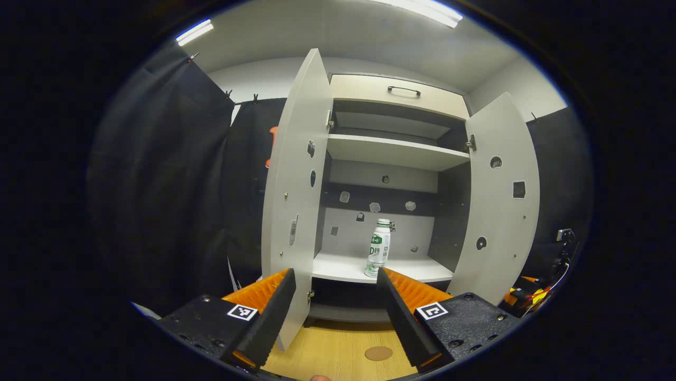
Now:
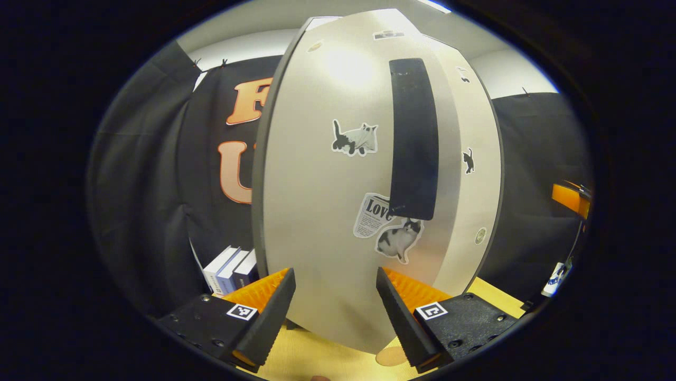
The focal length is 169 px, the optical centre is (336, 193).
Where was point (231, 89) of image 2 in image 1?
[266, 130]
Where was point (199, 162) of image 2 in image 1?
[241, 194]
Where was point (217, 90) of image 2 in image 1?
[253, 128]
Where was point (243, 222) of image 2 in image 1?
hidden
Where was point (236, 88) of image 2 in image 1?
[271, 130]
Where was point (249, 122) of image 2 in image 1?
hidden
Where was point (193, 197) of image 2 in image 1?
[234, 222]
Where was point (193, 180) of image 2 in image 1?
[235, 207]
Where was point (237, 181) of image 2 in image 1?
hidden
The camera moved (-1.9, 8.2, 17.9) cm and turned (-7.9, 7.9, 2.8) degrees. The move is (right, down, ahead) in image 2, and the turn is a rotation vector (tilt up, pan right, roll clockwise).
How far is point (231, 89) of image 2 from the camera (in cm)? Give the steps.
Same point in image 1: (266, 130)
Lens distortion: too large to triangulate
Estimated depth ≈ 57.4 cm
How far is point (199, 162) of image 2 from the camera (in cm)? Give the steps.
Same point in image 1: (241, 194)
Lens distortion: too large to triangulate
Estimated depth ≈ 57.5 cm
